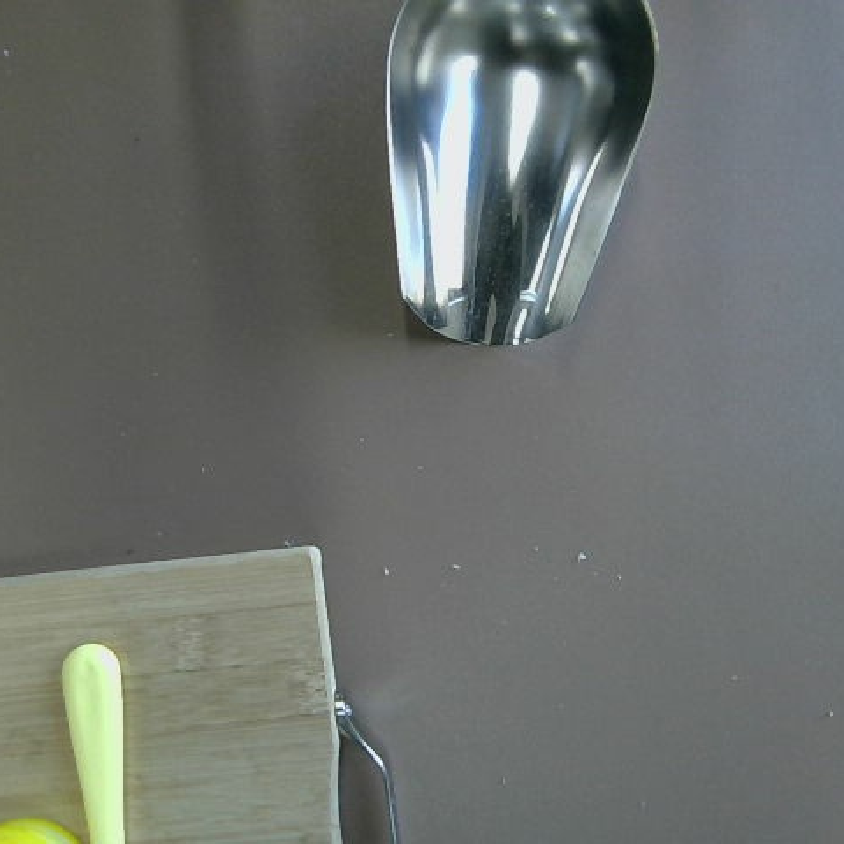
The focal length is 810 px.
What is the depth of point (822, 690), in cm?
33.6
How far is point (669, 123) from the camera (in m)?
0.332
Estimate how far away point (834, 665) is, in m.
0.336
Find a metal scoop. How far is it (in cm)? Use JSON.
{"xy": [519, 97], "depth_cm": 31.1}
